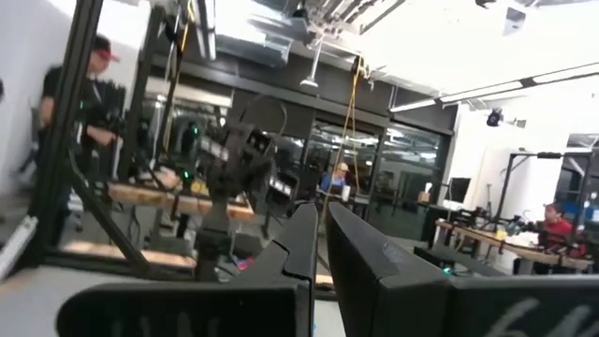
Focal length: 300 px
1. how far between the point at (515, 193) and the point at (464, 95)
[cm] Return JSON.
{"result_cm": 167.2}
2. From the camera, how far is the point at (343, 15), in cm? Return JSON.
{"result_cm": 344.9}
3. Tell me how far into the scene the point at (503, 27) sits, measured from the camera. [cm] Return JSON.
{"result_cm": 320.8}
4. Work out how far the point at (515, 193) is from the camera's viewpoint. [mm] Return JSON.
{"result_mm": 3337}
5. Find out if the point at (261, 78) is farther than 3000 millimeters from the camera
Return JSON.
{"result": true}
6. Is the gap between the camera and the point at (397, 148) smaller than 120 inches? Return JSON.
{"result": false}
